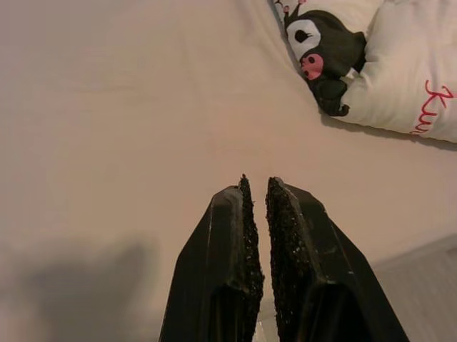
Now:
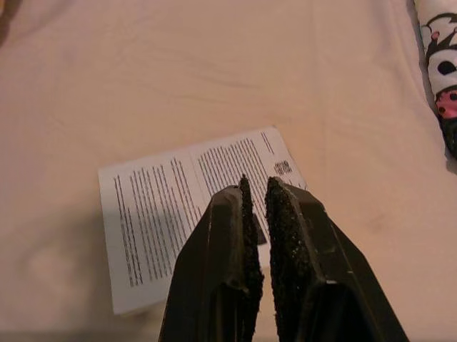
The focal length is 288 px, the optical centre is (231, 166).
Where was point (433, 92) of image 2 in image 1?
[297, 60]
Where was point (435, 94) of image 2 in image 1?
[298, 61]
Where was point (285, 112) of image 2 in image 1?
[167, 107]
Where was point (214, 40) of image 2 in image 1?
[78, 52]
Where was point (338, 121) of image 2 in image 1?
[219, 104]
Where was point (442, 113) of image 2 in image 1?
[307, 76]
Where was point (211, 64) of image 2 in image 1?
[79, 77]
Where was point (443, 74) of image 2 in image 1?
[300, 42]
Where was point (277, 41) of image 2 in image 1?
[145, 41]
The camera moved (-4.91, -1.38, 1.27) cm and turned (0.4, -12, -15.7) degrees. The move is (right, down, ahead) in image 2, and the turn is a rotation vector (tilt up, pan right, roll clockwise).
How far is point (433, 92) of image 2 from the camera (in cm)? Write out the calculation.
Same point in image 1: (297, 60)
Lens distortion: small
Without the rotation = (297, 60) rotated by (-0.4, 12, 15.7) degrees = (393, 86)
Shift in x = 393 − 433 = -40 px
Pixels from centre = 393 − 231 = 162 px
Depth = (focal length × move right − pixels from centre × move ahead) ÷ shift = (288 × (-4.91) − 162 × 1.27) ÷ (-40) = (-1414.08 − 205.74) ÷ (-40) = -1619.82 ÷ (-40) = 40.5 cm
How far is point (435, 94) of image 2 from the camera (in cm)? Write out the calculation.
Same point in image 1: (298, 61)
Lens distortion: small
Without the rotation = (298, 61) rotated by (-0.4, 12, 15.7) degrees = (394, 87)
Shift in x = 394 − 435 = -41 px
Pixels from centre = 394 − 231 = 163 px
Depth = (focal length × move right − pixels from centre × move ahead) ÷ shift = (288 × (-4.91) − 163 × 1.27) ÷ (-41) = (-1414.08 − 207.01) ÷ (-41) = -1621.09 ÷ (-41) = 39.5 cm
